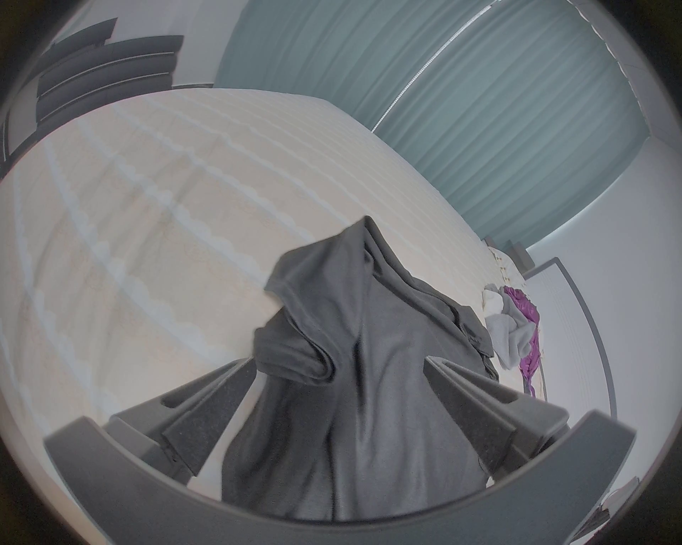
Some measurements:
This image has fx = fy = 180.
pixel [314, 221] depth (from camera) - 9 inches.
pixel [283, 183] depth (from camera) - 9 inches.
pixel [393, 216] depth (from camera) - 15 inches.
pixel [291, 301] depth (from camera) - 6 inches.
